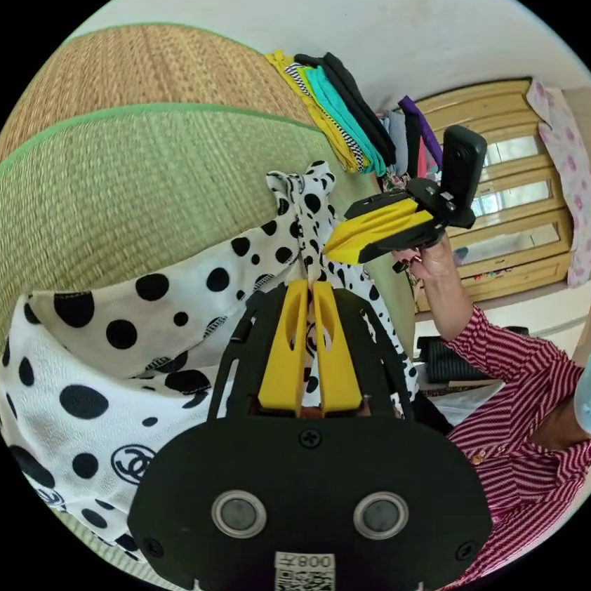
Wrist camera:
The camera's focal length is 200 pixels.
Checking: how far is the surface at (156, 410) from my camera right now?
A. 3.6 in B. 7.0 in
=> A.
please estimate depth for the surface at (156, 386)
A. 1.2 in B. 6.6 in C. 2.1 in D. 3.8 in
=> D.
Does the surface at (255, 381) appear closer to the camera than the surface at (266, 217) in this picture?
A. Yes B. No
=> A.
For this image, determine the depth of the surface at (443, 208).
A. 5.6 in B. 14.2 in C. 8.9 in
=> A.
